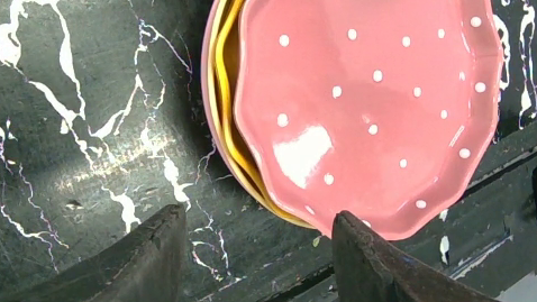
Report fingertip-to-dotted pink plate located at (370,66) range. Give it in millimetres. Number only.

175

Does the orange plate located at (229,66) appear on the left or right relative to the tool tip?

left

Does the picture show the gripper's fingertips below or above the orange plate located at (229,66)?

below

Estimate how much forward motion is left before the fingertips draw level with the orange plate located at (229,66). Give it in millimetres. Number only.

112

